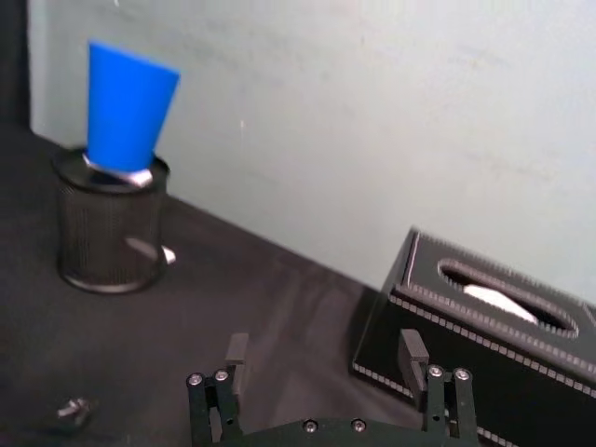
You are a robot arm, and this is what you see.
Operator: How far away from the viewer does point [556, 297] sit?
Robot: Roughly 0.336 meters
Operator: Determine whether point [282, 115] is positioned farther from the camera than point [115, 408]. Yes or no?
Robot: Yes
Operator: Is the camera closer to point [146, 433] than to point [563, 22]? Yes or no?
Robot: Yes
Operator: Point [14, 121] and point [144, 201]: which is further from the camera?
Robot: Point [14, 121]
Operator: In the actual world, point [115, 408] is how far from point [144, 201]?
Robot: Roughly 0.141 meters
